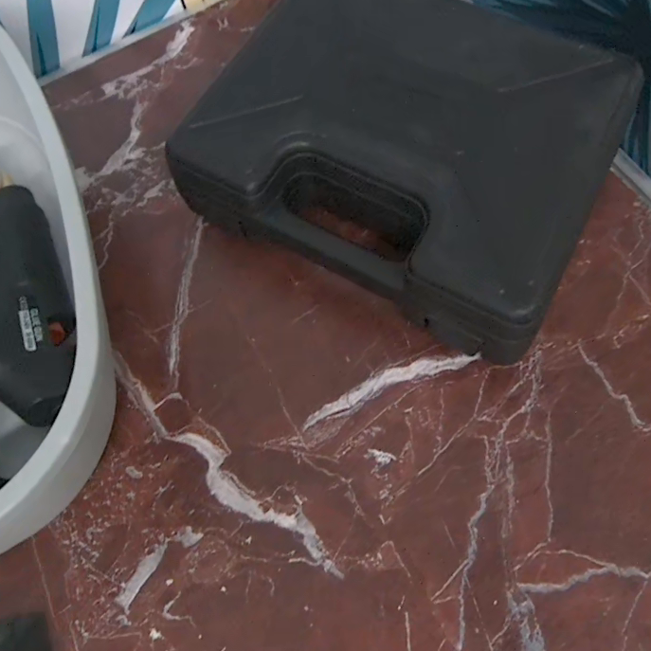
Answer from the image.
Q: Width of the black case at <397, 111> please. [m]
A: I'd estimate 0.225 m.
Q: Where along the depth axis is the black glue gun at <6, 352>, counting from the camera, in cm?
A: I'd estimate 33.8 cm.
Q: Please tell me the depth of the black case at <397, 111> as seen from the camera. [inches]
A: Estimated at 14.5 in.
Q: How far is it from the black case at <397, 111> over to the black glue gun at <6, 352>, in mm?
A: Best guess: 246 mm.
